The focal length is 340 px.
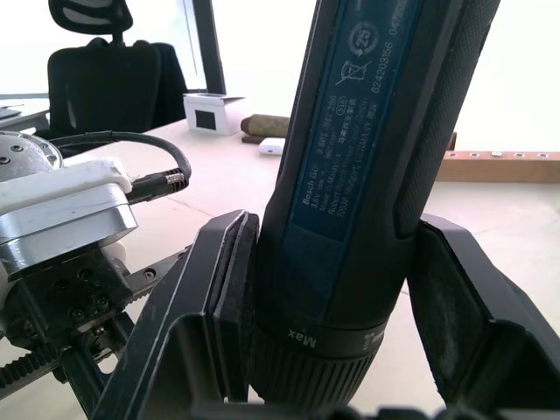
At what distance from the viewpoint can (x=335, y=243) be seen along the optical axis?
0.07m

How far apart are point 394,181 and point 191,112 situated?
0.70 m

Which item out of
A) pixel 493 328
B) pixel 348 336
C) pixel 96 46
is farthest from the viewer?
pixel 96 46

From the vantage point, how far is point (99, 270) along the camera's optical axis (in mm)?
136

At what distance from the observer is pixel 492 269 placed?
0.07m

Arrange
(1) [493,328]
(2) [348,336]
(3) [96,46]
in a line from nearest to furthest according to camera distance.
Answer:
1. (1) [493,328]
2. (2) [348,336]
3. (3) [96,46]

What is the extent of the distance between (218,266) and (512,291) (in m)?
0.05

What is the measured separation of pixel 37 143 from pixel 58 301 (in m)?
0.08

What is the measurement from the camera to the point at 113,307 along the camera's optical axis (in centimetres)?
13.6

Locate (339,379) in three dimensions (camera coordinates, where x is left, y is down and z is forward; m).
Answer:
(-0.015, 0.043, 0.086)

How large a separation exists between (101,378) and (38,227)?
0.06 meters

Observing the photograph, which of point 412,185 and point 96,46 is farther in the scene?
point 96,46

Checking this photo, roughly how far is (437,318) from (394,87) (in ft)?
0.15

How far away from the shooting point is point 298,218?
7.3cm

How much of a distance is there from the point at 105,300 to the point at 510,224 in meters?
0.38

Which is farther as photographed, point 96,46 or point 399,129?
point 96,46

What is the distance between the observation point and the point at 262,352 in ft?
0.29

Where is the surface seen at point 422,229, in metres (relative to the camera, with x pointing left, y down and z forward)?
(-0.032, 0.005, 0.078)

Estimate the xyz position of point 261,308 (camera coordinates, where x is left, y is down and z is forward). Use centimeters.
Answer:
(0.5, 2.5, 8.3)

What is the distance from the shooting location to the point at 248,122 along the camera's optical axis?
64.0 centimetres

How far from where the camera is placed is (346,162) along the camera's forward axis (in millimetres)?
66

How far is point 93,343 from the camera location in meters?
0.14

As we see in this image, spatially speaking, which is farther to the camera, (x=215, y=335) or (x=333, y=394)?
(x=333, y=394)
